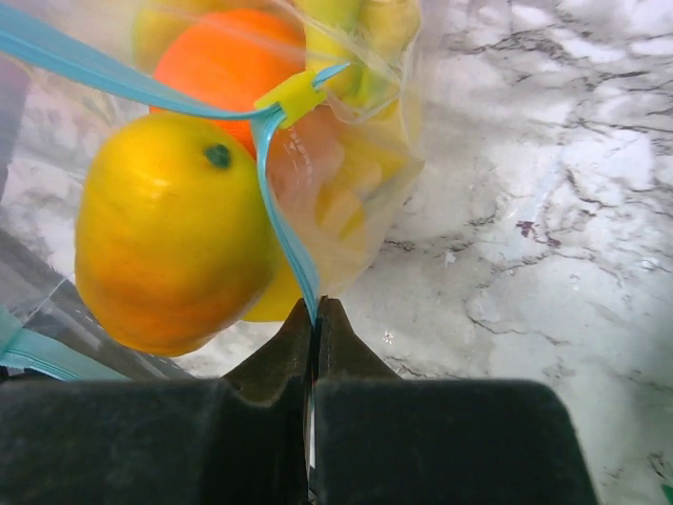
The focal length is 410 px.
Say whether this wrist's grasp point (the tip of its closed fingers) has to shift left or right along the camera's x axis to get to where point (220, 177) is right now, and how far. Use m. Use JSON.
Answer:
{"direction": "left", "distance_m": 0.025}

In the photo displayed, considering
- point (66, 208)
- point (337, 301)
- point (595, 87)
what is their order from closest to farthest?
point (337, 301) → point (595, 87) → point (66, 208)

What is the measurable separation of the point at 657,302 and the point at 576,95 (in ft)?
0.384

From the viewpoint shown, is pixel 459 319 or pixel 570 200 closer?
pixel 570 200

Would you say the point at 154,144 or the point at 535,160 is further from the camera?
the point at 535,160

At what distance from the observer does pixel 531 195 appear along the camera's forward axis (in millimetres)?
232

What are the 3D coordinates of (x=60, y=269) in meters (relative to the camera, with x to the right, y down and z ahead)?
(-0.286, 0.015, 0.417)

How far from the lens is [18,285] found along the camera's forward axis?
44.8cm

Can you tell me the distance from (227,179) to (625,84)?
21.9 cm

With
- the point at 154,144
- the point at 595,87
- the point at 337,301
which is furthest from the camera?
the point at 595,87

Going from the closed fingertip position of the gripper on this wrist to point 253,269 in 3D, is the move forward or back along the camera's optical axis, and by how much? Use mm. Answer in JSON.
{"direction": "back", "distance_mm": 29}

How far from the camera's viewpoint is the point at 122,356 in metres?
0.377

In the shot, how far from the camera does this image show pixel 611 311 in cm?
21.6

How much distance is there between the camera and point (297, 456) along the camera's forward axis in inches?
2.55

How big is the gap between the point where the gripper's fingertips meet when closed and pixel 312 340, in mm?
42

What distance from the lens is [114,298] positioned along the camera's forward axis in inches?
4.43

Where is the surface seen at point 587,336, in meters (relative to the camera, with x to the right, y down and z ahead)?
(0.134, 0.043, 0.220)

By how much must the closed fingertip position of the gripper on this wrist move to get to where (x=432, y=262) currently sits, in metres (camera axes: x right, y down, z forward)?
(0.063, -0.015, 0.107)

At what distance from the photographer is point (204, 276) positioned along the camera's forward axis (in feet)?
0.356

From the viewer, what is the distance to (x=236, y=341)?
321 millimetres

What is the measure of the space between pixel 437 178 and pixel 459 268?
5.7 centimetres

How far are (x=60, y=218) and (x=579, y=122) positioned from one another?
462 mm

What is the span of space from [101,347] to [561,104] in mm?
422

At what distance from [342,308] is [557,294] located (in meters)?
0.152

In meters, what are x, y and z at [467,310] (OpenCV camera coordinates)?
(0.077, 0.033, 0.247)

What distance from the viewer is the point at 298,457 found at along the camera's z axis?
0.066 meters
